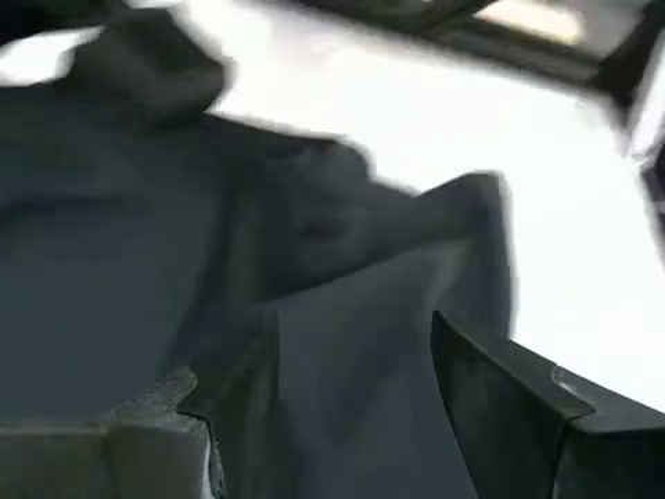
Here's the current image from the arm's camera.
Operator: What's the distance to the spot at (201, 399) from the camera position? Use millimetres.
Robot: roughly 63 millimeters
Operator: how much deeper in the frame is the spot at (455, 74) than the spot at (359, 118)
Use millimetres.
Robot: roughly 64 millimeters
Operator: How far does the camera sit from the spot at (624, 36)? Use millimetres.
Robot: roughly 511 millimeters
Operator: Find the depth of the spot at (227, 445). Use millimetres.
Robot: roughly 65 millimeters
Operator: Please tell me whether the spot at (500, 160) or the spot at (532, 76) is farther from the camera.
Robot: the spot at (532, 76)
